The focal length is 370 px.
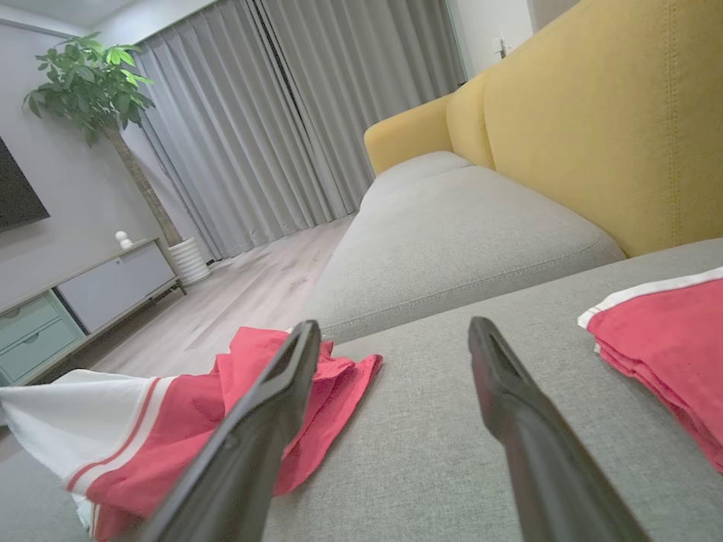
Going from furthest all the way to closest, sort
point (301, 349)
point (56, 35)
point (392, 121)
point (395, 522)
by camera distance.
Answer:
point (56, 35), point (392, 121), point (395, 522), point (301, 349)

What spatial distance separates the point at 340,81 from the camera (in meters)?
3.38

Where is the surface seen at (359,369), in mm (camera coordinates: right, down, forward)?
(-2, 88, 323)

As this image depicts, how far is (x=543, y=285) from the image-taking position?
1.326ft

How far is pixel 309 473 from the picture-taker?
0.24 metres

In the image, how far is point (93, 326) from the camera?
2190mm

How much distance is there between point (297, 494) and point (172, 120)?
4.12m

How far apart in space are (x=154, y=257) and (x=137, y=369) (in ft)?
4.11

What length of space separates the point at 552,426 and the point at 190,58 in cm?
418.2

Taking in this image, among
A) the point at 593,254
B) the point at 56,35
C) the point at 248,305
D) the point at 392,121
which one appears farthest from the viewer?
the point at 56,35

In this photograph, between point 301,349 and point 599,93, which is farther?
point 599,93

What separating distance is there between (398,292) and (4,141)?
120.90 inches

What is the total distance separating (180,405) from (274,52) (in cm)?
371.2

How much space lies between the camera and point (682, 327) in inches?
7.81

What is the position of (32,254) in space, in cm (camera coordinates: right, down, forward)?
(-200.3, -9.6, 236.0)

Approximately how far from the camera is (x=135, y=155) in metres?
3.32

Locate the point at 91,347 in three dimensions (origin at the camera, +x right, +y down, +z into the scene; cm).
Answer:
(-183.1, 52.2, 258.1)

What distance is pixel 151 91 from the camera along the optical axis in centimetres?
358.8

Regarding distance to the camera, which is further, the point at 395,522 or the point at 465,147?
the point at 465,147

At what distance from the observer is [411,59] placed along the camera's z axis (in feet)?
10.69

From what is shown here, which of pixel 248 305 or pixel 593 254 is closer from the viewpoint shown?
pixel 593 254

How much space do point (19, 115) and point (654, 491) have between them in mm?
3628

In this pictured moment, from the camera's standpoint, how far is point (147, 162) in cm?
361.4
